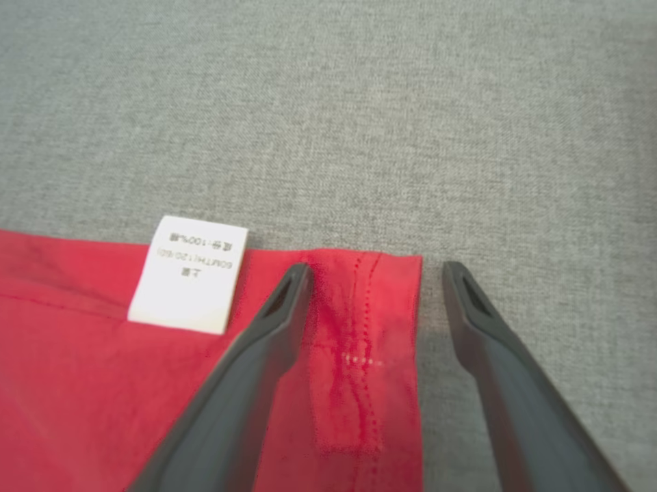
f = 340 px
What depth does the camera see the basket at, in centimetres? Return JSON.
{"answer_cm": null}
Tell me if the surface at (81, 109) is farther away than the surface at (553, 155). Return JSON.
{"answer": true}
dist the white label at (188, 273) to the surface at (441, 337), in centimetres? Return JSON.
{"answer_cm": 7.5}
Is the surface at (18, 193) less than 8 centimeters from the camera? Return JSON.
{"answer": false}
